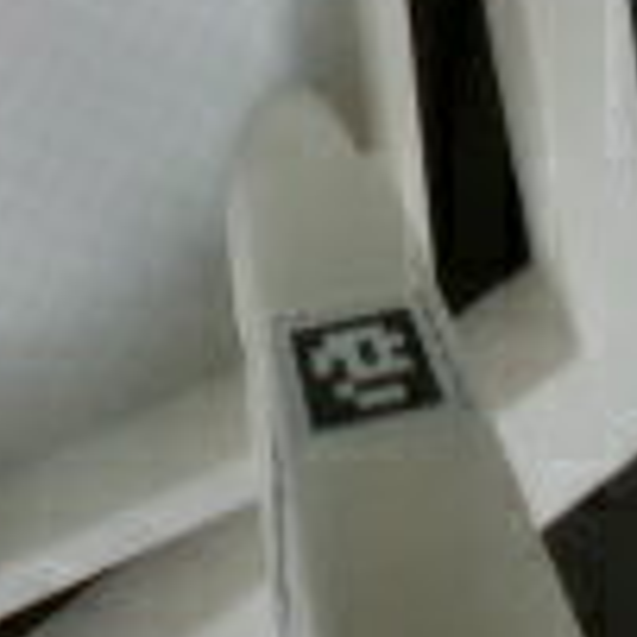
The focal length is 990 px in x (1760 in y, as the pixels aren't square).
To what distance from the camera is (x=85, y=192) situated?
0.225m

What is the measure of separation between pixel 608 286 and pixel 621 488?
0.189 ft

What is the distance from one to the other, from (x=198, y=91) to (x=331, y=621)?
0.385ft

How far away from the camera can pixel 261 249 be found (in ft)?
0.598

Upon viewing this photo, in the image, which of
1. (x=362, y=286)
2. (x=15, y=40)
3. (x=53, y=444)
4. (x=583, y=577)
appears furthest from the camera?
(x=583, y=577)

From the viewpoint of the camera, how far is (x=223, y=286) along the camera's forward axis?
23.7 centimetres

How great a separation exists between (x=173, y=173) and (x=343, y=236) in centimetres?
6.0

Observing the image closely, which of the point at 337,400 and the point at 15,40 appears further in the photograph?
the point at 15,40

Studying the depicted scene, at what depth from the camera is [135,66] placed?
221 millimetres

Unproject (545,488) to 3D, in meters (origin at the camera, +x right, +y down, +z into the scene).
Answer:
(0.051, 0.021, 0.233)

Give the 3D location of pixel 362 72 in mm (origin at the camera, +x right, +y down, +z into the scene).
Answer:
(10, -32, 230)

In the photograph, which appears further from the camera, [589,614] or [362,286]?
[589,614]

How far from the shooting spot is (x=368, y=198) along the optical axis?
0.192 metres

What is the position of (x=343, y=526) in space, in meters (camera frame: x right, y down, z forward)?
(0.003, 0.015, 0.133)

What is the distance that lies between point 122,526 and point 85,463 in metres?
0.022

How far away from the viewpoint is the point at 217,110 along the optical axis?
0.227 meters

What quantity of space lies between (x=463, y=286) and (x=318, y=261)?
0.080 metres

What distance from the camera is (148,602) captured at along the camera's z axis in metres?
0.234

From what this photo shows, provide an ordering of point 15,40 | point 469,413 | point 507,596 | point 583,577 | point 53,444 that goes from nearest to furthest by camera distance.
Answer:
point 507,596
point 469,413
point 15,40
point 53,444
point 583,577

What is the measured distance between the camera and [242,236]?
7.67 inches

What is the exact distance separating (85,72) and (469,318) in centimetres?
9.9

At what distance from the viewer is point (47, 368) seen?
0.766 feet

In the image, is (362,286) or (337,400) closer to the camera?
(337,400)
